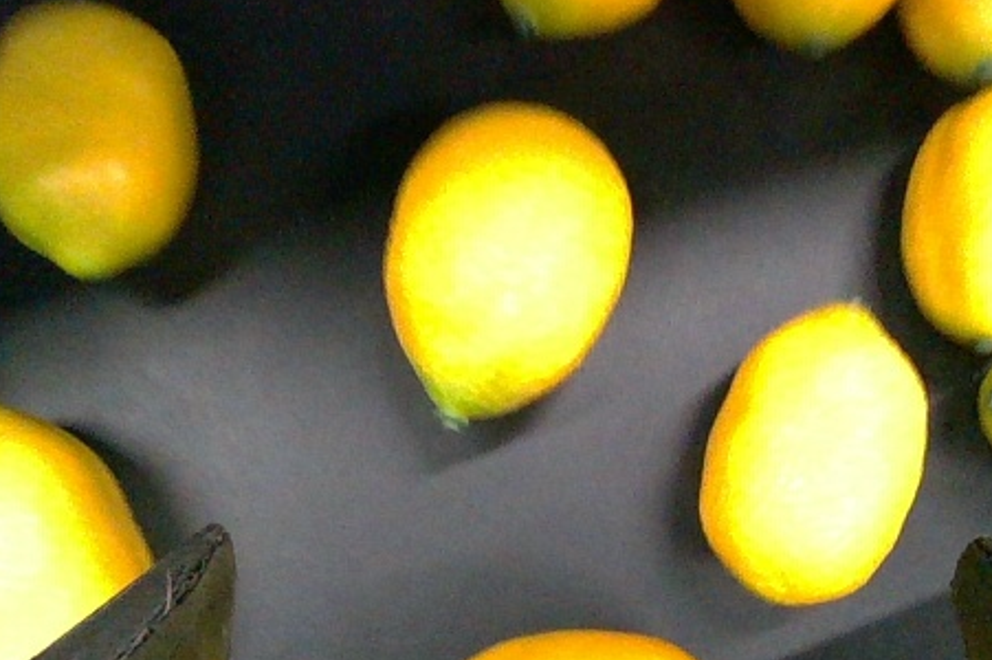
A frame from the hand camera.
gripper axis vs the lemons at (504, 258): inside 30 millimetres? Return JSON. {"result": true}
